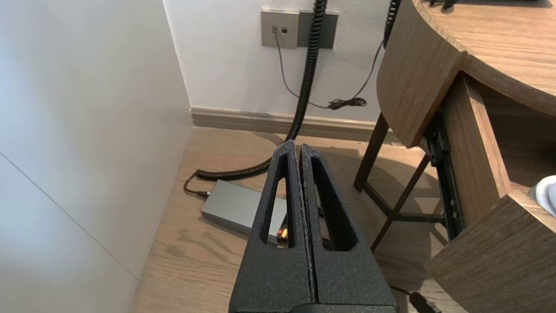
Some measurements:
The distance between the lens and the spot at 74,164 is 47.3 cm.
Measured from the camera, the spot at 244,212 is 75.6 cm away.
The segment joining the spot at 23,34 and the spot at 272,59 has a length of 52.4 cm.
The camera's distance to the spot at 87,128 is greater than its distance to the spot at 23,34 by 12.8 cm.
